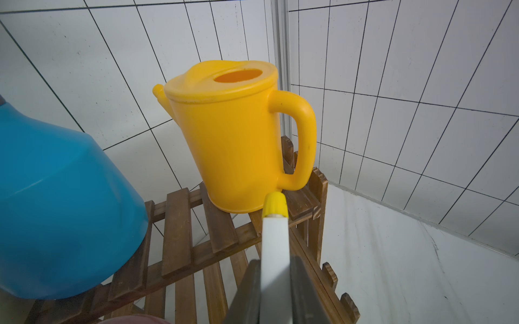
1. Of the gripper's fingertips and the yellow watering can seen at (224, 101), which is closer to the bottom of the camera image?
The gripper's fingertips are closer to the bottom edge than the yellow watering can seen at (224, 101).
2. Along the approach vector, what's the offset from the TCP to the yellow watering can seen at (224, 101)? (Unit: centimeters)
About 6 centimeters along the axis.
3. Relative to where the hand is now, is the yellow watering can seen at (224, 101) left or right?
left
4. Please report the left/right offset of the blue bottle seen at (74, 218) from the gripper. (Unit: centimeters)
Something like 12 centimeters to the left.
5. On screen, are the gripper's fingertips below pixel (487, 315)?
No.
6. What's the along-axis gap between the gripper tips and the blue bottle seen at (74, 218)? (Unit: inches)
1 inch along the approach axis.
